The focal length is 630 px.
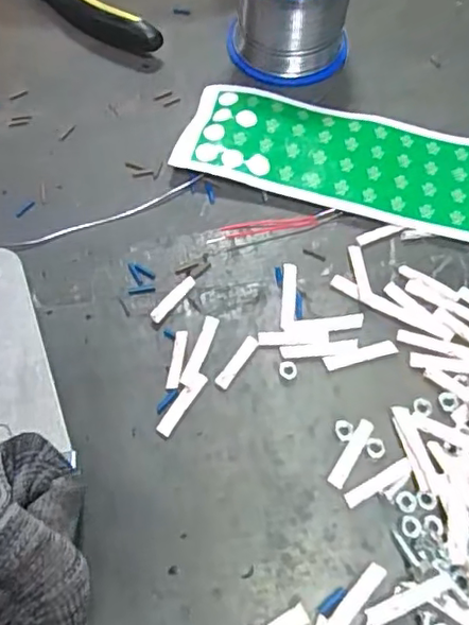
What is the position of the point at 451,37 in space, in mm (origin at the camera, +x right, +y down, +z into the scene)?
(122, -154, 339)

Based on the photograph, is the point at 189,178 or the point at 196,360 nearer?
the point at 196,360

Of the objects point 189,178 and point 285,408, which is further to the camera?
point 189,178

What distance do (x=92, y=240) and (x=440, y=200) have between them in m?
0.162

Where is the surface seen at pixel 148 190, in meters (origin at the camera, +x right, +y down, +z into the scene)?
(-0.042, -0.059, 0.295)

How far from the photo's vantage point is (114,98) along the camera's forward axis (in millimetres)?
315

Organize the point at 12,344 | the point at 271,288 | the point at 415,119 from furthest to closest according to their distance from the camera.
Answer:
the point at 415,119
the point at 271,288
the point at 12,344

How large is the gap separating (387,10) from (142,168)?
175mm

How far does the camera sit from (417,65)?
0.331 metres

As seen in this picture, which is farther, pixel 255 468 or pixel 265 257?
pixel 265 257

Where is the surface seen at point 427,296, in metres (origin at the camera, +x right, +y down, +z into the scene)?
(0.080, -0.009, 0.275)

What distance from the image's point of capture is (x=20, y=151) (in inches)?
11.98

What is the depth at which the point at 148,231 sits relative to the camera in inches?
11.26

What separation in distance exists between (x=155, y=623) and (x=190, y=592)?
1.4 cm

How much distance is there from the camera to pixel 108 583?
0.233 m

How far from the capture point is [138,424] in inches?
9.92

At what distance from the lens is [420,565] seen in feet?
0.775

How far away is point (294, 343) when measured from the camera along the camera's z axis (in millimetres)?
266

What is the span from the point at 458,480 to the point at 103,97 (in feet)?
0.774

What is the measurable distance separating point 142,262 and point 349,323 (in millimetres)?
93

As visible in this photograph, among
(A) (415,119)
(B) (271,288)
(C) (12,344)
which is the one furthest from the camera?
(A) (415,119)

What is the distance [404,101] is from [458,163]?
0.045 metres

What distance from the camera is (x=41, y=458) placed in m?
0.196
